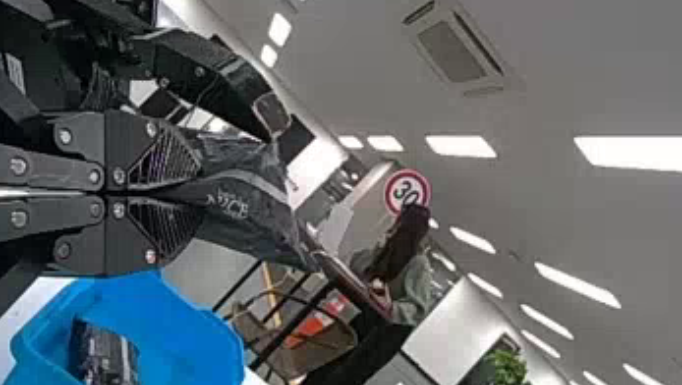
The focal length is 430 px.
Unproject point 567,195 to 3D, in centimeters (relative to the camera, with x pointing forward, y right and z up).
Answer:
(373.3, 197.4, -2.5)

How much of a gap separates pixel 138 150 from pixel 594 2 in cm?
251.2

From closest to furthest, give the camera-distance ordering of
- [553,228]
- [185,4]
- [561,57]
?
[561,57] < [553,228] < [185,4]

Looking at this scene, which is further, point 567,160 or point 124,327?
point 567,160

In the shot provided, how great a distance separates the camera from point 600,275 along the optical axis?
176.10 inches

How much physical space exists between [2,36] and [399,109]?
194.85 inches

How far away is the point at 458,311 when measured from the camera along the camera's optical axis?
8226 mm

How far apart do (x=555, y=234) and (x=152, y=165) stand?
16.298 feet

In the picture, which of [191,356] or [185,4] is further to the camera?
[185,4]

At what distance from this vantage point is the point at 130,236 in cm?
15.6

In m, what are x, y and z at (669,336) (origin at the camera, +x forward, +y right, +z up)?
(4.405, 3.384, -1.492)

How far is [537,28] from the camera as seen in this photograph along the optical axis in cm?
249.0

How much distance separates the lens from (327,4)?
4.304 meters

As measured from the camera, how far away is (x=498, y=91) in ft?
10.802

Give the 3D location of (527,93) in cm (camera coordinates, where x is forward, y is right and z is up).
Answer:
(303.4, 132.7, 70.7)

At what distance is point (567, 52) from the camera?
2.462 meters

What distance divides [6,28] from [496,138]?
3.986 m

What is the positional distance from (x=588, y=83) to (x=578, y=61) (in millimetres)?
156

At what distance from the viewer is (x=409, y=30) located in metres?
3.532

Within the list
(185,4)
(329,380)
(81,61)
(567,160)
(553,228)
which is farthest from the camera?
(185,4)

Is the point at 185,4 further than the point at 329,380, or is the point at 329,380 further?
the point at 185,4

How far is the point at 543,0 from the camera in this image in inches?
90.55

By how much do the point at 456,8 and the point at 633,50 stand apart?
116.5 centimetres
